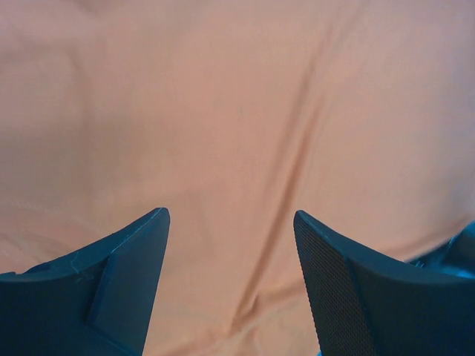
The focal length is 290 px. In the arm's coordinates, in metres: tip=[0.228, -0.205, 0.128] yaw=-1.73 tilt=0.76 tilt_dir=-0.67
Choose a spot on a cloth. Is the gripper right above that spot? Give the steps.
Cloth: pixel (234, 115)
Where the gripper would land: (174, 174)
Offset right in the image ≈ 0.055 m
Offset up in the image ≈ 0.049 m
Image right, in the arm's axes = (cos(yaw), sin(yaw)) = (cos(-1.73), sin(-1.73)) = (-0.159, -0.987)
Image up, in the arm's axes = (-sin(yaw), cos(yaw)) = (0.987, -0.159)
Move = offset right × image right + offset up × image up = 0.055 × (-0.159, -0.987) + 0.049 × (0.987, -0.159) = (0.040, -0.062) m
Goal = tip + move = (0.228, -0.205) + (0.040, -0.062) = (0.268, -0.267) m
Distance to move = √(0.040² + (-0.062)²) = 0.074 m
Lined up (within 0.02 m)? 0.074 ≥ 0.02, so no
